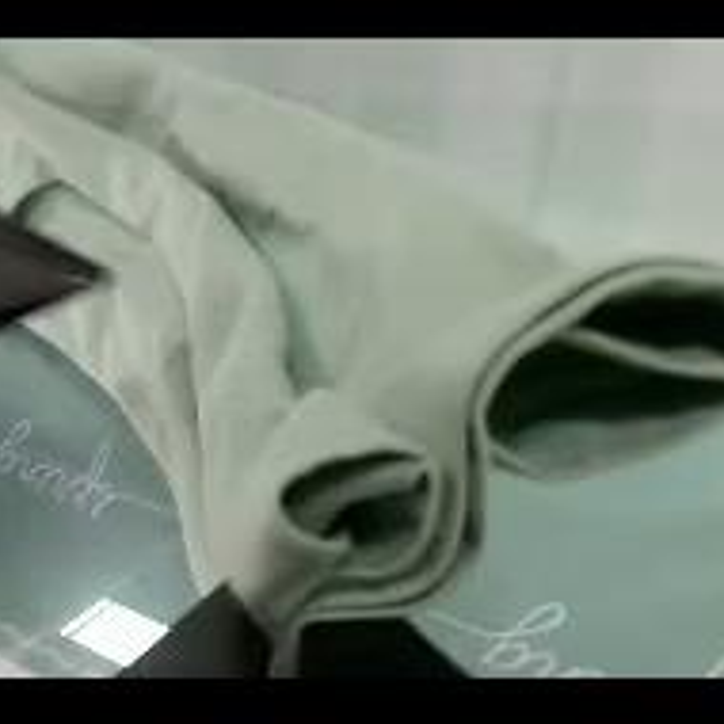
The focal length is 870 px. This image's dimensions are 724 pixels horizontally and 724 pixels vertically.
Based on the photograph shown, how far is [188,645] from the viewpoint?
5.37 inches

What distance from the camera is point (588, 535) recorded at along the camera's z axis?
1.144ft

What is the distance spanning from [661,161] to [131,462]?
291 millimetres

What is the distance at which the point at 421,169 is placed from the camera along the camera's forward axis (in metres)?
0.370

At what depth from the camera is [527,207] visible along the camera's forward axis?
0.350 m

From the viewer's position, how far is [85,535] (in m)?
0.479

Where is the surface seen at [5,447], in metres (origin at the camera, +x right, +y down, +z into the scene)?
(-0.212, 0.051, 0.503)

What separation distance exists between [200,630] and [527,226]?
24.7cm

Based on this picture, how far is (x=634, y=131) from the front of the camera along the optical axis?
0.329 m

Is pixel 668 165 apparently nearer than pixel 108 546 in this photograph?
Yes

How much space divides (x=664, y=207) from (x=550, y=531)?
0.130 meters

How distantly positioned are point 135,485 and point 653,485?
260mm

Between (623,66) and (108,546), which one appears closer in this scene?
(623,66)

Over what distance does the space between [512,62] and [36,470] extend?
33.7 centimetres

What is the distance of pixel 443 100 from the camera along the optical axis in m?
0.361

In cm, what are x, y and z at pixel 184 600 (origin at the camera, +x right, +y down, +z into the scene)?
(-9.2, 12.5, 44.5)

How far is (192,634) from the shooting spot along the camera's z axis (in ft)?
0.462

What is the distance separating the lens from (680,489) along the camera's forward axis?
0.333 metres

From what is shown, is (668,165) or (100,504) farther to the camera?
(100,504)

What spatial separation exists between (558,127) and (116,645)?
1.146ft

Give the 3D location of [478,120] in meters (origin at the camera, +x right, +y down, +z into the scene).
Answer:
(0.045, -0.095, 0.355)
